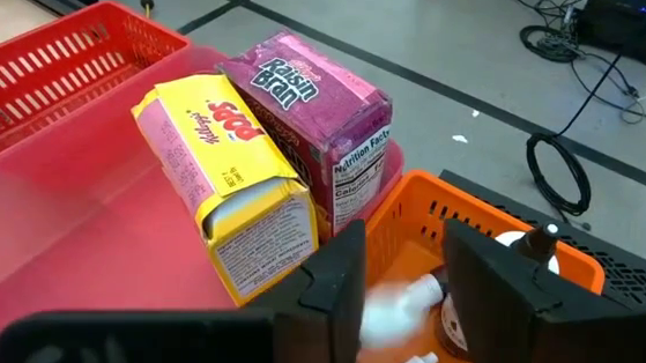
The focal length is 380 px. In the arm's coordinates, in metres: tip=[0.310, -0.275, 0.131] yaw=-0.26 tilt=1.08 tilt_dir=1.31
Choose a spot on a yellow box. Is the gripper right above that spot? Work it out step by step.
Yellow box: pixel (232, 179)
Spot straight below the gripper: (385, 355)
Error right in the image ~ -0.053 m
Error up in the image ~ 0.018 m
Image right, in the arm's axes = (cos(yaw), sin(yaw)) = (cos(-0.26), sin(-0.26)) = (0.966, -0.257)
Image up, in the arm's axes = (-sin(yaw), cos(yaw)) = (0.257, 0.966)
Move = error right * image right + error up * image up = -0.053 * (0.966, -0.257) + 0.018 * (0.257, 0.966) = (-0.047, 0.031) m
Target = tip + move = (0.310, -0.275) + (-0.047, 0.031) = (0.263, -0.244) m
Length of the move = sqrt((-0.047)**2 + 0.031**2) = 0.056 m
Lined up (within 0.02 m)? 0.056 >= 0.02, so no
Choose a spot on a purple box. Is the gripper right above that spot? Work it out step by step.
Purple box: pixel (325, 116)
Spot straight below the gripper: (385, 355)
Error right in the image ~ -0.028 m
Error up in the image ~ 0.055 m
Image right, in the arm's axes = (cos(yaw), sin(yaw)) = (cos(-0.26), sin(-0.26)) = (0.966, -0.257)
Image up, in the arm's axes = (-sin(yaw), cos(yaw)) = (0.257, 0.966)
Move = error right * image right + error up * image up = -0.028 * (0.966, -0.257) + 0.055 * (0.257, 0.966) = (-0.013, 0.060) m
Target = tip + move = (0.310, -0.275) + (-0.013, 0.060) = (0.297, -0.215) m
Length of the move = sqrt((-0.013)**2 + 0.060**2) = 0.061 m
Lined up (within 0.02 m)? 0.061 >= 0.02, so no
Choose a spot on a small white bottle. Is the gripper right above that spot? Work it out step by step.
Small white bottle: pixel (393, 305)
Spot straight below the gripper: (385, 355)
Error right in the image ~ 0.004 m
Error up in the image ~ 0.026 m
Image right, in the arm's axes = (cos(yaw), sin(yaw)) = (cos(-0.26), sin(-0.26)) = (0.966, -0.257)
Image up, in the arm's axes = (-sin(yaw), cos(yaw)) = (0.257, 0.966)
Move = error right * image right + error up * image up = 0.004 * (0.966, -0.257) + 0.026 * (0.257, 0.966) = (0.011, 0.024) m
Target = tip + move = (0.310, -0.275) + (0.011, 0.024) = (0.321, -0.251) m
Length of the move = sqrt(0.011**2 + 0.024**2) = 0.026 m
Lined up (within 0.02 m)? 0.026 >= 0.02, so no
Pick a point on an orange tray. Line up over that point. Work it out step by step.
Orange tray: pixel (428, 206)
Spot straight below the gripper: (385, 355)
Error right in the image ~ 0.026 m
Error up in the image ~ 0.074 m
Image right, in the arm's axes = (cos(yaw), sin(yaw)) = (cos(-0.26), sin(-0.26)) = (0.966, -0.257)
Image up, in the arm's axes = (-sin(yaw), cos(yaw)) = (0.257, 0.966)
Move = error right * image right + error up * image up = 0.026 * (0.966, -0.257) + 0.074 * (0.257, 0.966) = (0.044, 0.065) m
Target = tip + move = (0.310, -0.275) + (0.044, 0.065) = (0.354, -0.210) m
Length of the move = sqrt(0.044**2 + 0.065**2) = 0.078 m
Lined up before the move (within 0.02 m)? 0.078 >= 0.02, so no
